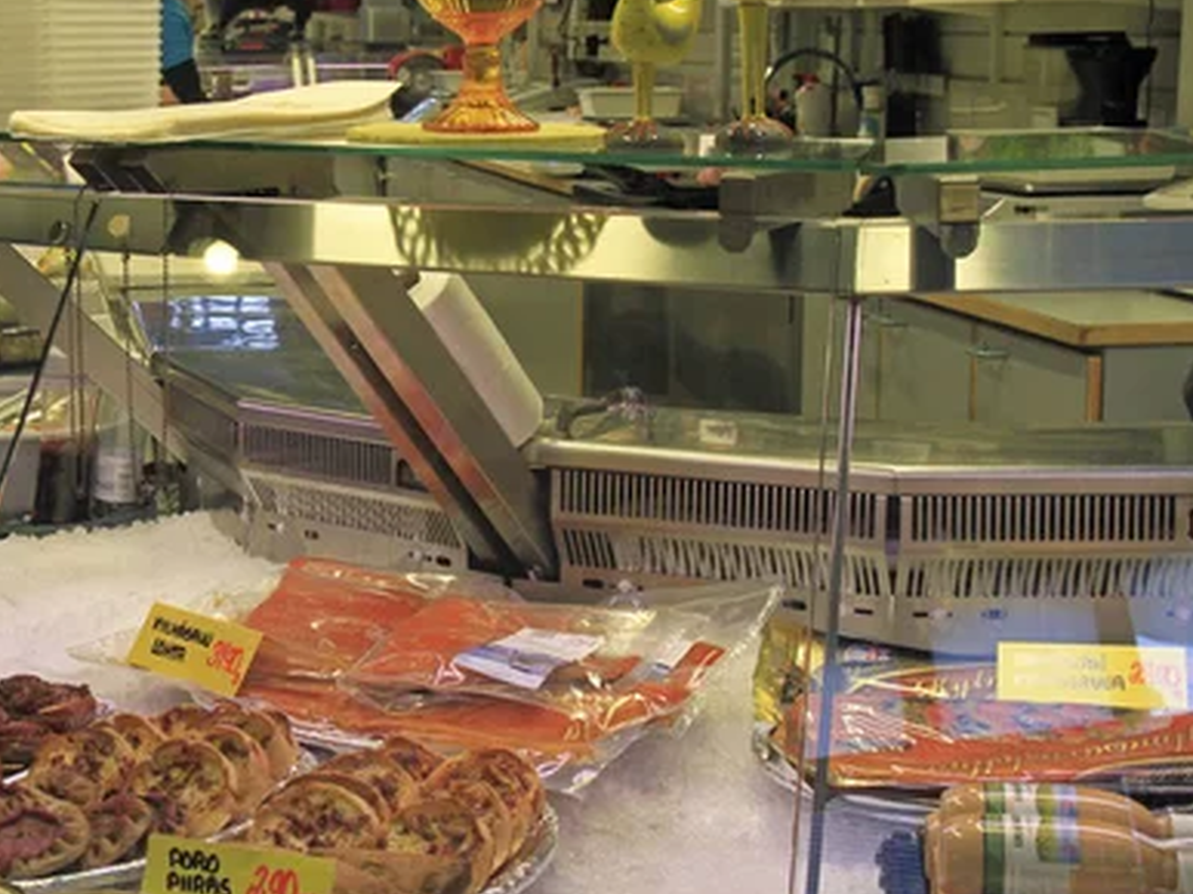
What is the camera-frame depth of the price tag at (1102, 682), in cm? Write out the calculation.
Edge pixels: (995, 672), (1188, 680)
Physical size across the line of sight ≈ 16.7 cm
Size in pixels = sqrt((1188 - 995)^2 + (680 - 672)^2) = 193 px
Focal length ≈ 2180 px
Depth = focal length * physical size / size in pixels = 2180 * 16.7 / 193 = 188.6 cm
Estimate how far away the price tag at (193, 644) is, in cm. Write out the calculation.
Edge pixels: (138, 630), (250, 666)
Physical size across the line of sight ≈ 13.1 cm
Size in pixels = sqrt((250 - 138)^2 + (666 - 630)^2) = 118 px
Depth = focal length * physical size / size in pixels = 2180 * 13.1 / 118 = 242.0 cm
